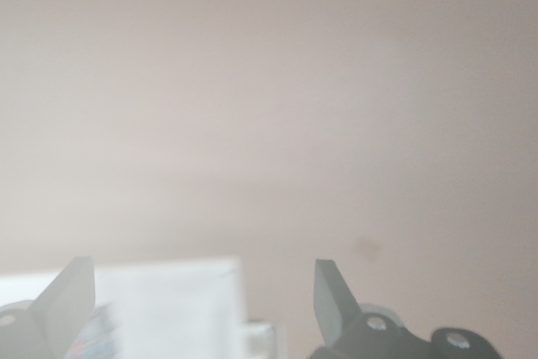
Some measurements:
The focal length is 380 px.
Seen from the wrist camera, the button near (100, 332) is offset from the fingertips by 7.8cm left.
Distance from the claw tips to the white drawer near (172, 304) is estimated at 11.3cm.
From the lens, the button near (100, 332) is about 25.4cm away.
